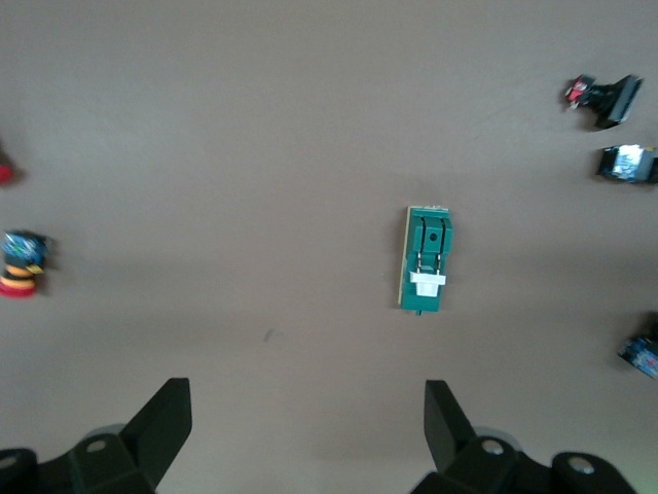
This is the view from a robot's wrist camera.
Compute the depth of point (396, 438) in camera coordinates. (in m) 0.525
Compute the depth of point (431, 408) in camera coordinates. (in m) 0.140
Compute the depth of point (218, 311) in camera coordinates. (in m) 0.495
